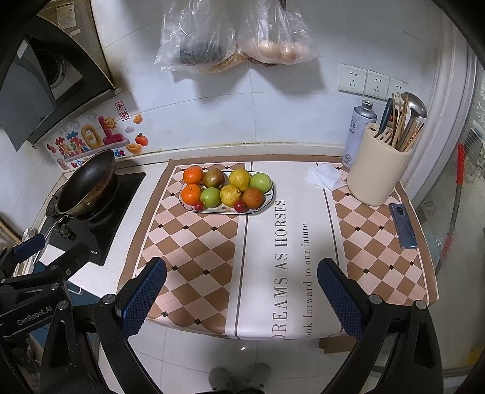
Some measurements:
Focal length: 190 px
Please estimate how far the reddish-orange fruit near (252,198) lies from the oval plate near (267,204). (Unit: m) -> 0.045m
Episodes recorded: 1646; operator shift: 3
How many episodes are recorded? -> 1646 episodes
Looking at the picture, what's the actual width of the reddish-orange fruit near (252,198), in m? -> 0.052m
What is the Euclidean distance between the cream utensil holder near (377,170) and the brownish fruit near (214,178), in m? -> 0.453m
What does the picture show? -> A kitchen table with a checkered cover holds a tray of fruit, a utensil holder and a spray can, with a wok on a stove to the left.
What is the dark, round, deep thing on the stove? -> A wok
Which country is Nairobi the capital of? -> Kenya
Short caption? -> Fruit tray on a kitchen table
